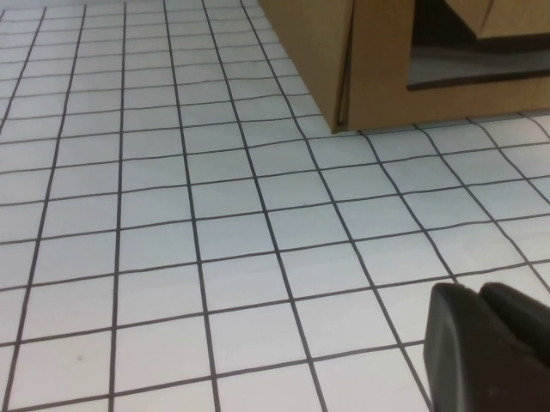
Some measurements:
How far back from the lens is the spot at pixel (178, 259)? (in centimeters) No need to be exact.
31
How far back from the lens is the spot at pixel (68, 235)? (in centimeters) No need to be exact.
32
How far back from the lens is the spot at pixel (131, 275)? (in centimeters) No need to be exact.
30
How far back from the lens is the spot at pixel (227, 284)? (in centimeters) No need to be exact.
29
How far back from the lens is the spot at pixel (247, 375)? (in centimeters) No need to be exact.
25
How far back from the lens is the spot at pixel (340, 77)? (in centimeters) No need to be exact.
38
